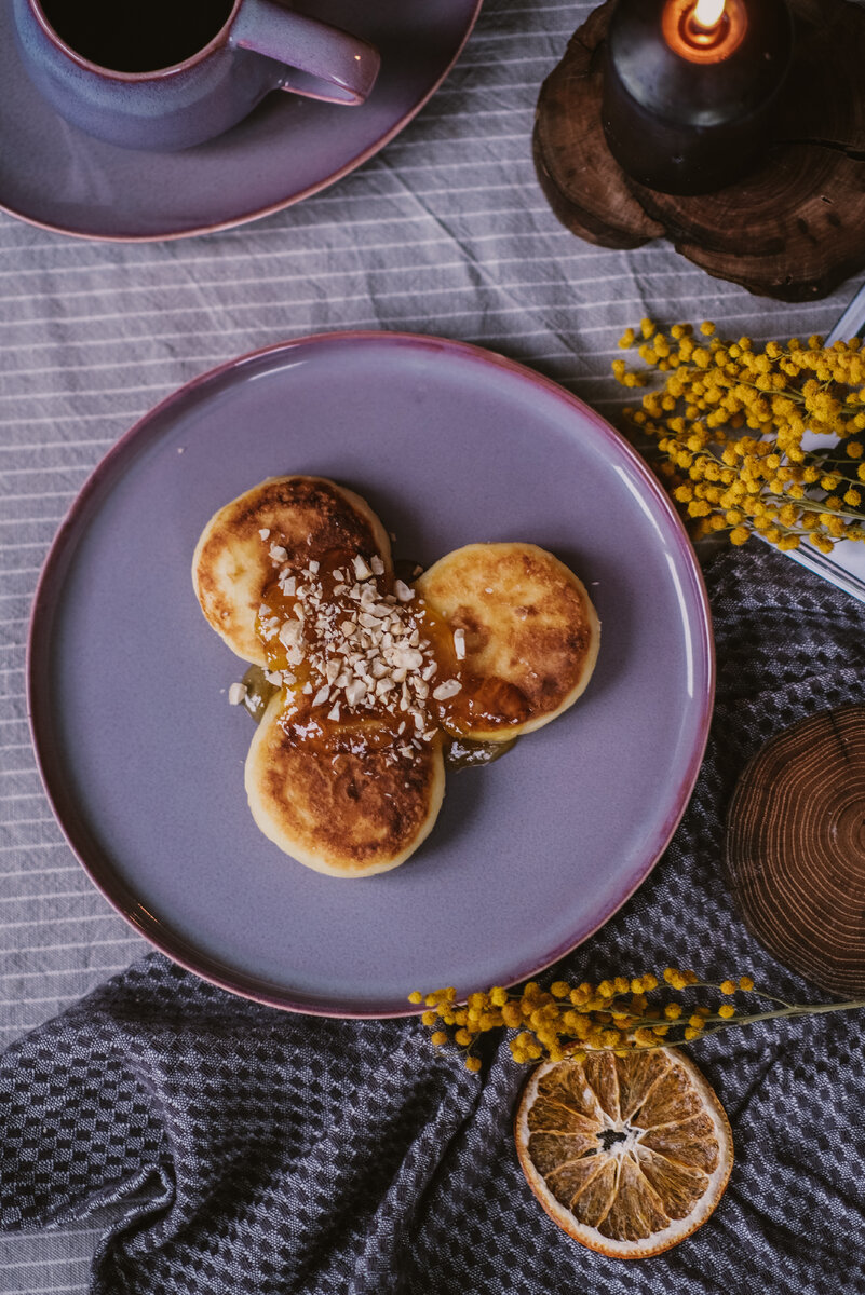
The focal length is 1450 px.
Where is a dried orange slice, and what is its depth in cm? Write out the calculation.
Location: (624, 1148)
Opposite edges: (524, 1092), (717, 1200)
Span in the image = sqrt((717 - 524)^2 + (1200 - 1092)^2) = 221 px
Actual span: about 7.2 cm
Depth = focal length * actual span / span in the image = 1450 * 7.2 / 221 = 47.2 cm
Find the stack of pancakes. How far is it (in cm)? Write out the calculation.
Location: (461, 594)
Opposite edges: (197, 594), (546, 721)
Span in the image = sqrt((546 - 197)^2 + (721 - 594)^2) = 371 px
Actual span: about 11.6 cm
Depth = focal length * actual span / span in the image = 1450 * 11.6 / 371 = 45.3 cm
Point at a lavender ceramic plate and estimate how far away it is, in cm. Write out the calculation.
Location: (194, 747)
Opposite edges: (102, 887), (639, 462)
Span in the image = sqrt((639 - 102)^2 + (887 - 462)^2) = 685 px
Actual span: about 22.2 cm
Depth = focal length * actual span / span in the image = 1450 * 22.2 / 685 = 47.0 cm
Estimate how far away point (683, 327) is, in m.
0.465
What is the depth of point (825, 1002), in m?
0.482
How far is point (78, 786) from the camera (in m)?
0.468
